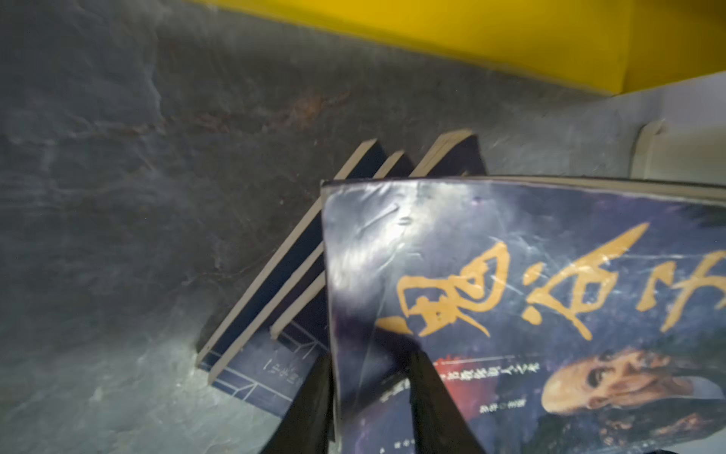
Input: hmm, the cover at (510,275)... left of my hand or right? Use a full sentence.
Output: Relative to my fingers, the cover at (510,275) is on my right.
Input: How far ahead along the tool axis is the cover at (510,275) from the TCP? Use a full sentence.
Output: In the gripper's forward direction, the gap from the tips to the cover at (510,275) measures 0.008 m.
